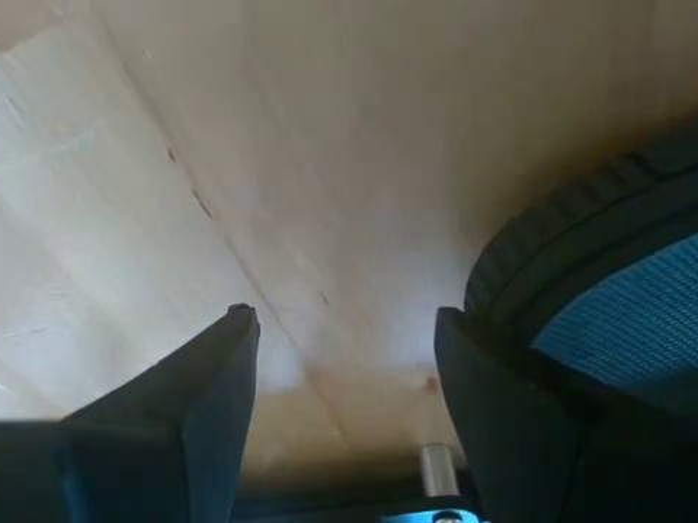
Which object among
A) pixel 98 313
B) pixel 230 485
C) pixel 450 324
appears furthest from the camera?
pixel 98 313

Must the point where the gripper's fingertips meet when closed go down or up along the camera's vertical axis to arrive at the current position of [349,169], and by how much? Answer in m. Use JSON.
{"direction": "up", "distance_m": 0.039}

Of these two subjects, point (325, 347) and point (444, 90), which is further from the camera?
point (325, 347)

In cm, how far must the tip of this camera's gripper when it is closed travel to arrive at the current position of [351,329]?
2.6

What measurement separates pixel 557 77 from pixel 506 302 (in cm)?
4.8

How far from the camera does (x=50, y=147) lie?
98 mm

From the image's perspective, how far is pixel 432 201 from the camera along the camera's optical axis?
0.110m

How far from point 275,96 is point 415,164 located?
0.033 metres

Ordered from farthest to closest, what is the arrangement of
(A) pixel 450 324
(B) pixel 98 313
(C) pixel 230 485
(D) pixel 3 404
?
(D) pixel 3 404, (B) pixel 98 313, (A) pixel 450 324, (C) pixel 230 485

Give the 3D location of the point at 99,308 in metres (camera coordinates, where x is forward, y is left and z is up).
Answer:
(0.128, 0.070, -0.013)

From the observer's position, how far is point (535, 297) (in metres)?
0.109

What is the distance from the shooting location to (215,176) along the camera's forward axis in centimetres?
10.4

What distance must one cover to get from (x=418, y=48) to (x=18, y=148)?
87 mm

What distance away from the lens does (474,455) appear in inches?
3.59

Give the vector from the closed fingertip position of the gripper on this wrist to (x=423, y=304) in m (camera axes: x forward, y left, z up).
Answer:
(0.021, -0.019, 0.007)

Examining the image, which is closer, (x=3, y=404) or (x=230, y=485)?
(x=230, y=485)

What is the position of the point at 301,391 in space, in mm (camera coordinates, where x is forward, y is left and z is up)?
(153, 15, -42)

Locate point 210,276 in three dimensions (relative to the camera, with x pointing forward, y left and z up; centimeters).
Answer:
(12.2, 3.7, -0.4)

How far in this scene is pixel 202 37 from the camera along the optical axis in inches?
3.39

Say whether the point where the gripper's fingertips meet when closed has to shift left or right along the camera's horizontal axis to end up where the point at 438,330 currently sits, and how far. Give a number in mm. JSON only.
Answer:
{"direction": "right", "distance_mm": 19}

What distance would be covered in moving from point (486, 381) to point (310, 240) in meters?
0.052

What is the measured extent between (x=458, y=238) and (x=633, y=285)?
0.038 m

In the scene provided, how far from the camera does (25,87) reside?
9.0cm

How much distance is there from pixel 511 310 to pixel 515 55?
2.12 inches

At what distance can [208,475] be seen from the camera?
0.218ft

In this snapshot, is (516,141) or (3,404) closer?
(516,141)

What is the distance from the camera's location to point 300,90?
0.306 feet
